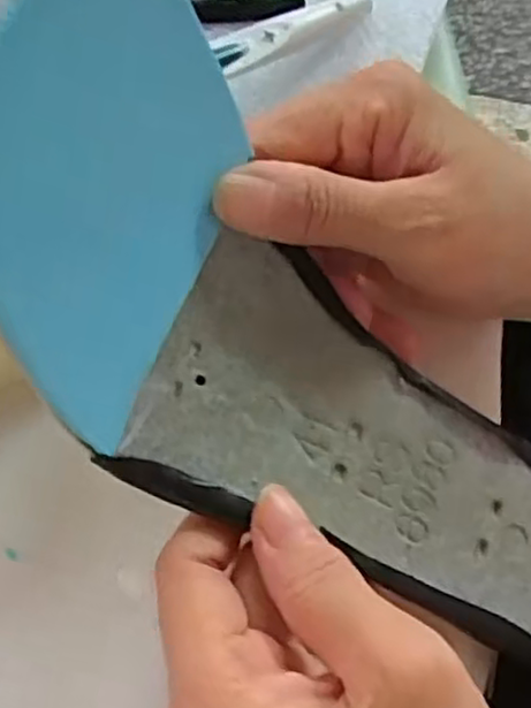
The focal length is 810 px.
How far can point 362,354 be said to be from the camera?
0.720ft

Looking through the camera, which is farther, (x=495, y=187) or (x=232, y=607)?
(x=495, y=187)

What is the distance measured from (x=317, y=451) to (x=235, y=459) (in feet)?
0.073

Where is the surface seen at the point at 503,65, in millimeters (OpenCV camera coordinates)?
(335, -409, 1173)

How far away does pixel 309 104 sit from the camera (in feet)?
0.704

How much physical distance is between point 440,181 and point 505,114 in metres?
1.010

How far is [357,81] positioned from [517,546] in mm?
135

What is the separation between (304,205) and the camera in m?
0.206

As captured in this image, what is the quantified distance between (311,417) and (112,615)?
83 mm

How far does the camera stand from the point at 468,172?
8.40 inches

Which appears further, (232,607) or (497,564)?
(497,564)

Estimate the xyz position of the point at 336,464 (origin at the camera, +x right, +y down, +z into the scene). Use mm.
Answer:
(18, 29, 214)

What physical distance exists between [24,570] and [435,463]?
4.80 inches

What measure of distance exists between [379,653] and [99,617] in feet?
0.314

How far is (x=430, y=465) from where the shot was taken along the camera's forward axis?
221mm

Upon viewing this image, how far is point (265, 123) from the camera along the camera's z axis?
216mm

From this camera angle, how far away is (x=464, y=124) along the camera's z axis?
0.715 feet

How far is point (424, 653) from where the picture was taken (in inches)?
6.65

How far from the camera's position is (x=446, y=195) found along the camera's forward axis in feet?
0.682

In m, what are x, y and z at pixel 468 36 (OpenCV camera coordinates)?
(0.289, -0.457, 1.188)
